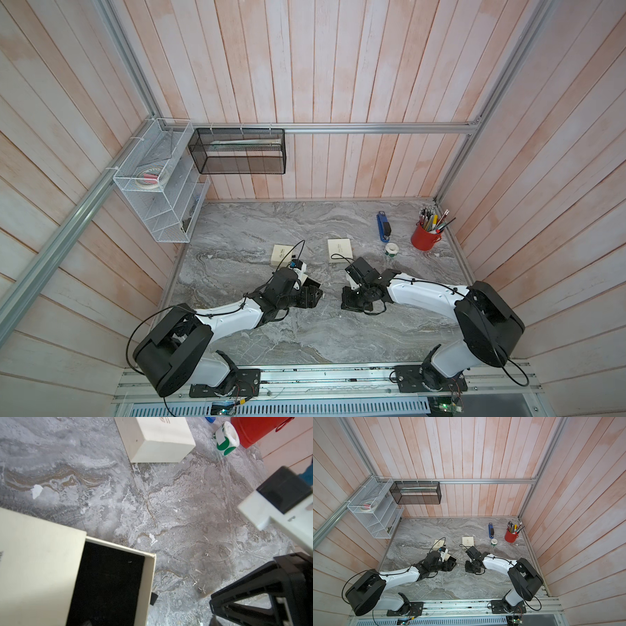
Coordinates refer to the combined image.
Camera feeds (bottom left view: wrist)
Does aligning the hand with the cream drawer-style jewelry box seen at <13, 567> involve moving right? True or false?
False.
